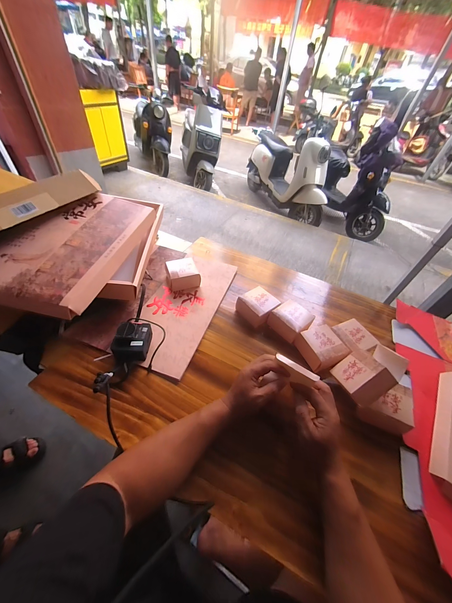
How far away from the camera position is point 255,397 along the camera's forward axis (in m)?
0.408

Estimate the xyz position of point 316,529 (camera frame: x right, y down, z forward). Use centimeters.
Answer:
(14.3, 35.9, 36.2)

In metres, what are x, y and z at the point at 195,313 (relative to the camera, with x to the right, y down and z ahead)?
(-0.088, 0.034, 0.650)

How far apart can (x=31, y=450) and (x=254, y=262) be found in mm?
1243

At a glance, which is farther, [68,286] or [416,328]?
[416,328]

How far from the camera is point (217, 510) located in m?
0.374

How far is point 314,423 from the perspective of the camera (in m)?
0.385

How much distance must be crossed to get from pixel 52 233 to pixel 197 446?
24.70 inches

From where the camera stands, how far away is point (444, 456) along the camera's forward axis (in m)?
0.432

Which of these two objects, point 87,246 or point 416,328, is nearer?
point 87,246

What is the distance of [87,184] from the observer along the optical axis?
2.213 ft

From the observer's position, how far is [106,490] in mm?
315

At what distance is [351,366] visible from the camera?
0.495m

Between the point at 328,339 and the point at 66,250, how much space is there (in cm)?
68.5

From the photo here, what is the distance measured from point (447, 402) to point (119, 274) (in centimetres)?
83.1

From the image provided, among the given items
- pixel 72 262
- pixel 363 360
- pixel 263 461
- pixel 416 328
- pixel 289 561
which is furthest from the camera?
pixel 416 328

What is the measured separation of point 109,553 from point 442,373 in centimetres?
76.1

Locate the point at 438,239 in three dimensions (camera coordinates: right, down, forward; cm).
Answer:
(100.3, -29.1, 108.2)

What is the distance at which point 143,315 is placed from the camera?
619mm

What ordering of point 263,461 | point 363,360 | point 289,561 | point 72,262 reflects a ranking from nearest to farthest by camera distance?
point 289,561 → point 263,461 → point 363,360 → point 72,262

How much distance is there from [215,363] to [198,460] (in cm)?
20.2

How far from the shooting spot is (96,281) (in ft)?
1.742

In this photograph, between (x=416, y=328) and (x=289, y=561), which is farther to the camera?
(x=416, y=328)
